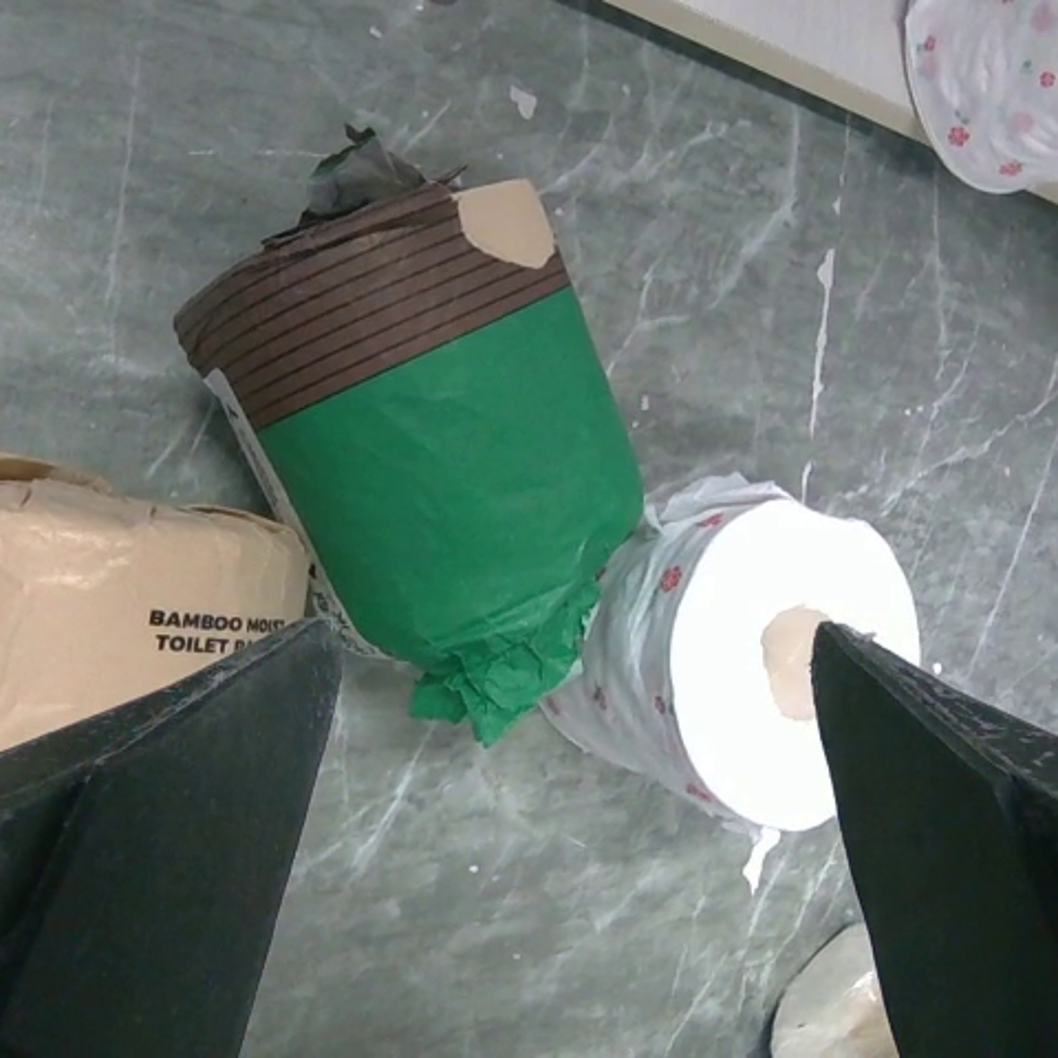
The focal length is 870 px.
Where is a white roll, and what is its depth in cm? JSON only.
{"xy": [688, 695], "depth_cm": 26.2}
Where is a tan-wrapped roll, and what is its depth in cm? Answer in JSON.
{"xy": [62, 596], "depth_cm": 18.6}
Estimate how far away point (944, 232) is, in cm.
49.4
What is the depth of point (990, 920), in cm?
9.0
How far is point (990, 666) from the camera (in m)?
0.514
